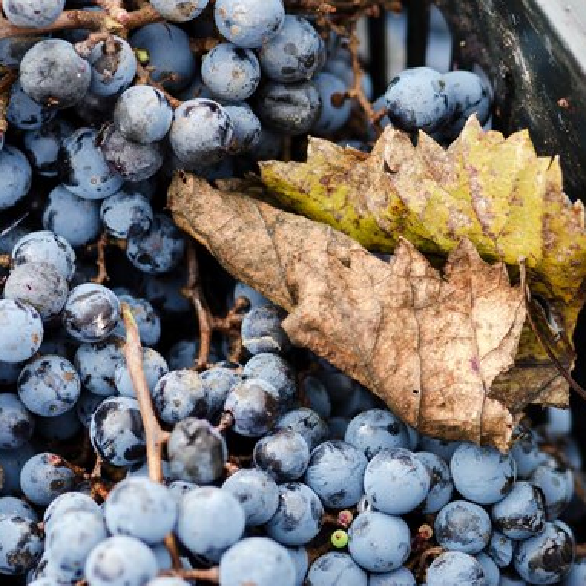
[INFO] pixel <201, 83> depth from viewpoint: 39.4 cm
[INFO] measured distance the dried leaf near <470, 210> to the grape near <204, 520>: 9.2 cm
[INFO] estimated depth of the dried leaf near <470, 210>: 38.1 cm
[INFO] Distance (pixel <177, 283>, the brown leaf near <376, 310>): 5.7 cm
